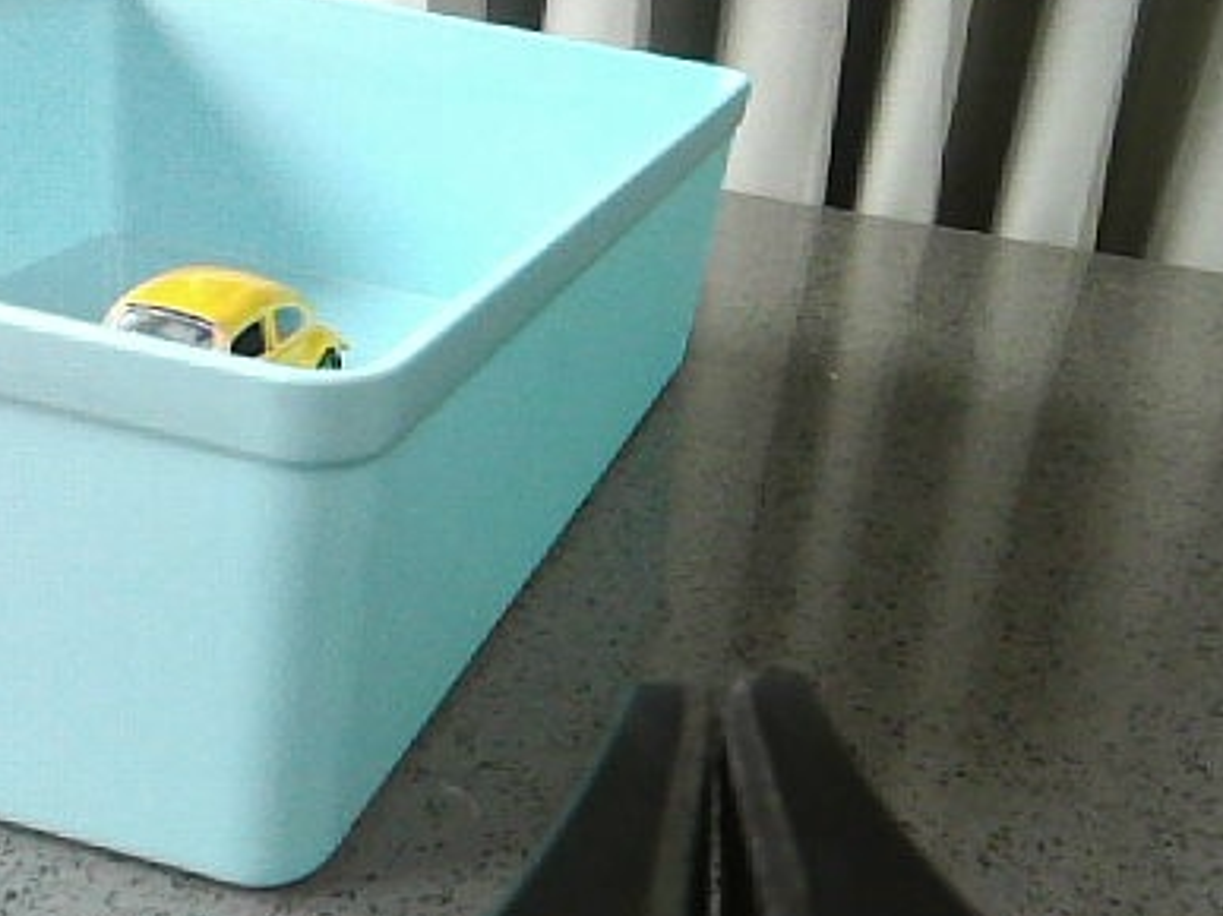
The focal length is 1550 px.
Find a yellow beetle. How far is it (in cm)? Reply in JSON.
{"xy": [229, 317], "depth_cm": 40.3}
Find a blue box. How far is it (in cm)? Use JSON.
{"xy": [118, 617], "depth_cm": 24.7}
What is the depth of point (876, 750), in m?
0.342
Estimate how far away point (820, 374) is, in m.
0.559
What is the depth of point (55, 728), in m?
0.260
